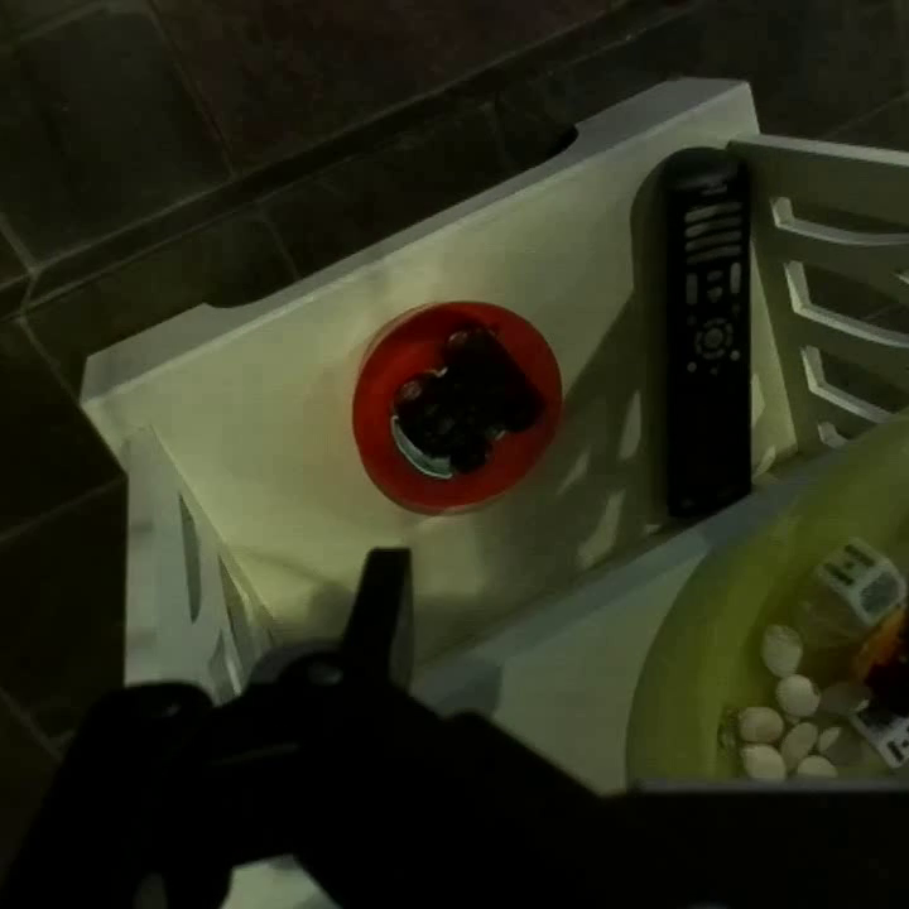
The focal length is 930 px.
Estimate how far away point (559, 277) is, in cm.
52.7
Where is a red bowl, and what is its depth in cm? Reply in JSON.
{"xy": [505, 467], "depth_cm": 51.9}
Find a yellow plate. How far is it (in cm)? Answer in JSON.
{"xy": [737, 620], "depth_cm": 25.0}
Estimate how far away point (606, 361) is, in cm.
55.9
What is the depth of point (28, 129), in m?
0.604
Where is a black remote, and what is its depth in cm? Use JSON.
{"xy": [711, 340], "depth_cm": 55.1}
